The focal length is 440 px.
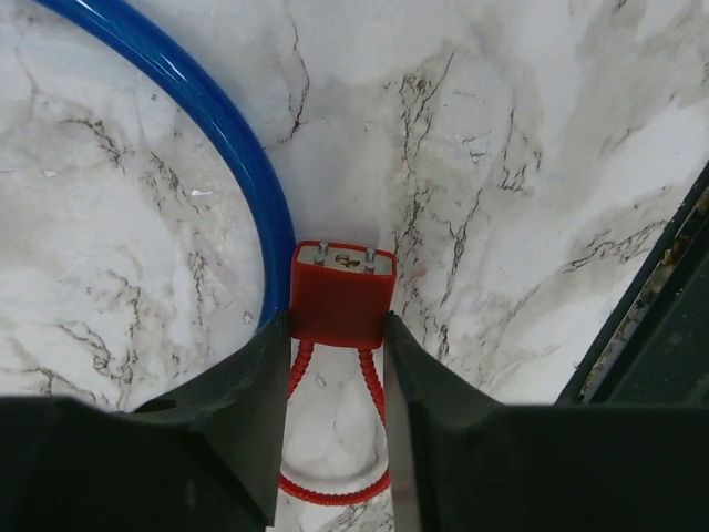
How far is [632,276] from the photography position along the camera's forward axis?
0.18 m

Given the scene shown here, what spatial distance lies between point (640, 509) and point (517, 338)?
167 millimetres

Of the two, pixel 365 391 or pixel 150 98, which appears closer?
pixel 150 98

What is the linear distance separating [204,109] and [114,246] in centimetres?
6.2

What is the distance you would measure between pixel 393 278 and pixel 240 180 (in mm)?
57

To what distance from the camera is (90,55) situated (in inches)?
4.85

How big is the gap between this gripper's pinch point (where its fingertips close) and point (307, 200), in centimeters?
4.5

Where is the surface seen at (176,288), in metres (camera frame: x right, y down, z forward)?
(-0.067, 0.006, 0.160)

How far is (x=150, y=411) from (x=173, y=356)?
0.366ft

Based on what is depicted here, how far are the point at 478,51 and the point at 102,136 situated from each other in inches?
4.69

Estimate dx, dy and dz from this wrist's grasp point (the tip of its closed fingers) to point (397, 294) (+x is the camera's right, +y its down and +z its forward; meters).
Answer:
(0.022, -0.010, 0.021)

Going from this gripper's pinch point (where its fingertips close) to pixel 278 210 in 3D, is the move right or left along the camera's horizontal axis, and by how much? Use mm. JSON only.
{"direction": "left", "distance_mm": 20}

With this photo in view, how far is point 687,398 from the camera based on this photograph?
0.22 meters

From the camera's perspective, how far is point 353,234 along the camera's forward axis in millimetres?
157

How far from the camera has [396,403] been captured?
0.248 ft

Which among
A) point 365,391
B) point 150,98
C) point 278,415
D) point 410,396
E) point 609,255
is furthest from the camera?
point 365,391

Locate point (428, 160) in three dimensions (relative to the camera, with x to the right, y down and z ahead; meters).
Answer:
(0.024, -0.038, 0.147)

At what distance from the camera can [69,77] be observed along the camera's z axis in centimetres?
12.5

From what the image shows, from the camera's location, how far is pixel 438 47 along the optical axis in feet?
0.43

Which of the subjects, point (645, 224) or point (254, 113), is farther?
point (645, 224)

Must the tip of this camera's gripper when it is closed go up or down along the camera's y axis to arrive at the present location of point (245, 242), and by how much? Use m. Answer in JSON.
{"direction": "up", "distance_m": 0.029}

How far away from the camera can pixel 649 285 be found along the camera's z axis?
0.19 metres

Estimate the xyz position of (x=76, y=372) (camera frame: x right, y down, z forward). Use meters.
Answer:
(-0.113, 0.041, 0.173)

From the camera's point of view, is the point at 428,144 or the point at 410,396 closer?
the point at 410,396

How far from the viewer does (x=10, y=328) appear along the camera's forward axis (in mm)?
161

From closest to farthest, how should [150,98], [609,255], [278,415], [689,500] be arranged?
[689,500]
[278,415]
[150,98]
[609,255]

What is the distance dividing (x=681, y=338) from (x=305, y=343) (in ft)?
0.58
